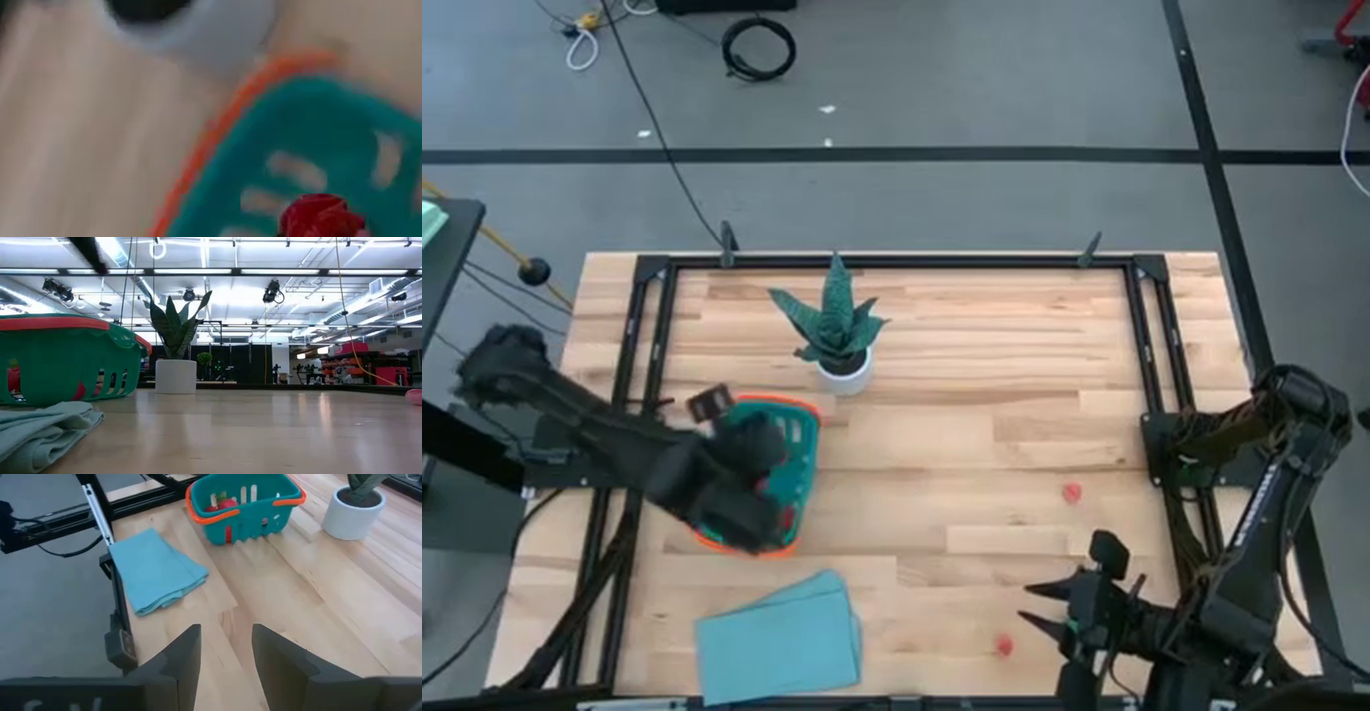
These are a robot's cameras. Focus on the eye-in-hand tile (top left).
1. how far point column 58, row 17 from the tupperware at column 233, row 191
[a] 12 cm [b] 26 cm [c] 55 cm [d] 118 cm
b
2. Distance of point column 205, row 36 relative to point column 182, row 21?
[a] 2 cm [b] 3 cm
a
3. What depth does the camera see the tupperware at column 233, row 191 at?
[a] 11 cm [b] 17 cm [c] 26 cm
c
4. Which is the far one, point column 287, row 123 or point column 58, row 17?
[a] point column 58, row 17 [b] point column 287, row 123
a
